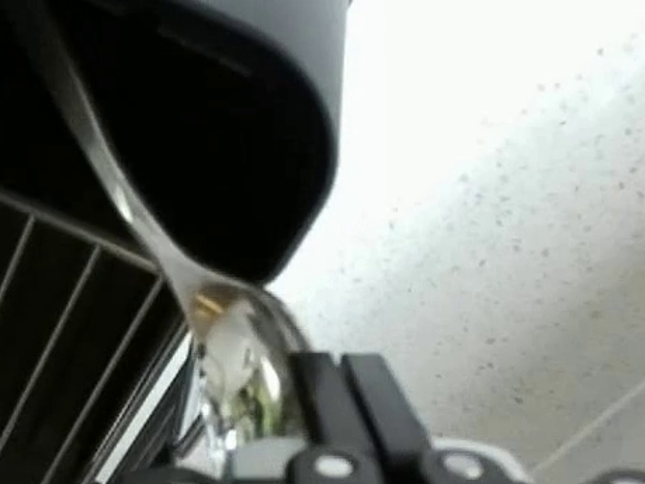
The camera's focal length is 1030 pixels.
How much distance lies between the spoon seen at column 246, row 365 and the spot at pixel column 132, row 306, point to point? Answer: ~21.0 cm.
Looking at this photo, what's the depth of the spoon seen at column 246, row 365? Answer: ~17.2 cm.
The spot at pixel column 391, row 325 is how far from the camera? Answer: ~48.4 cm.
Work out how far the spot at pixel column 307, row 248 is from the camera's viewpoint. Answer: ~46.1 cm.
